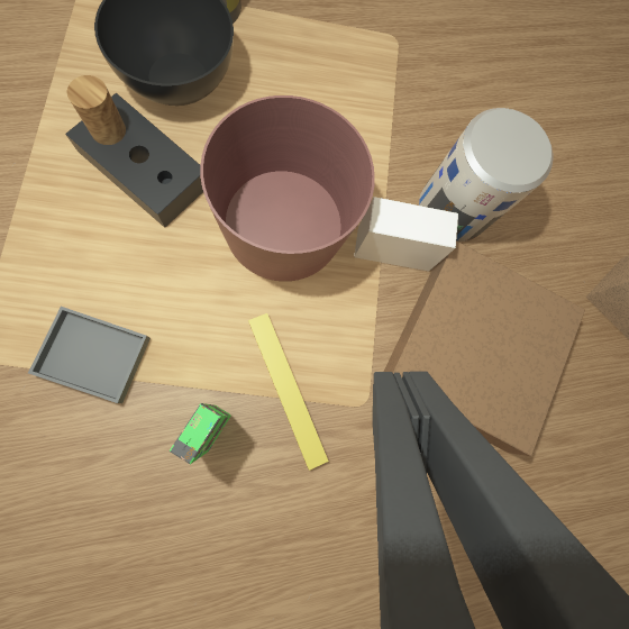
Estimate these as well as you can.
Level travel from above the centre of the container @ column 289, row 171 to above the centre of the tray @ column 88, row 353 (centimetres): 20.5
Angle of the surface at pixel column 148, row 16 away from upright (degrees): 26
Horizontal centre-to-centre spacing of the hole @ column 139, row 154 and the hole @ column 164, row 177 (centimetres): 3.2
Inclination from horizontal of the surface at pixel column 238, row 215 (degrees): 0
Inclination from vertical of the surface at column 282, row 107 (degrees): 4
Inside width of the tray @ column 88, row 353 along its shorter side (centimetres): 5.4
